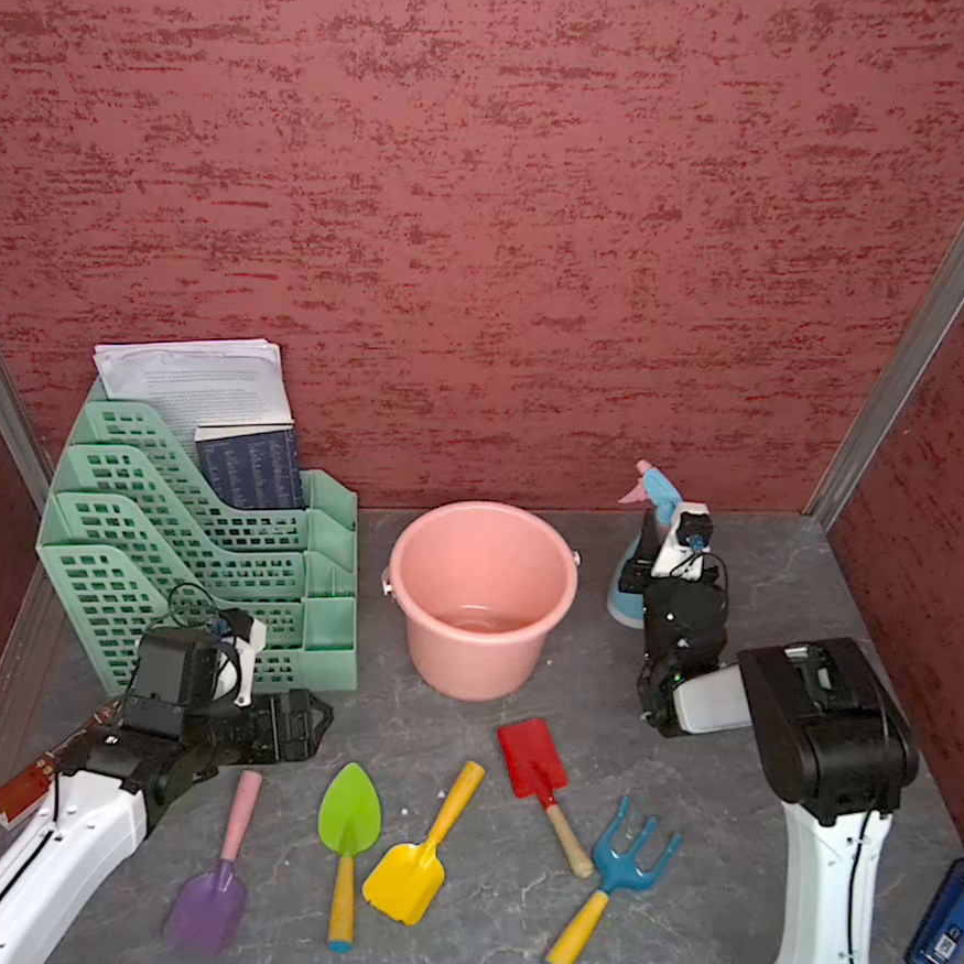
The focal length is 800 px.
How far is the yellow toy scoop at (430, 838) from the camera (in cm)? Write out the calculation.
Endpoints: (385, 914), (476, 762)
Physical span ≈ 19.6 cm
Span in the image = √((476 - 385)² + (914 - 762)²) = 177 px
Depth = focal length · physical span / span in the image = 800 · 19.6 / 177 = 88.6 cm
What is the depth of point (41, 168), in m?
0.87
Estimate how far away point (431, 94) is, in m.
0.80
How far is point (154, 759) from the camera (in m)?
0.58
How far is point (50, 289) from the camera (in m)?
0.98
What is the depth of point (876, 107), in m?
0.82
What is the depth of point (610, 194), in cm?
88.6
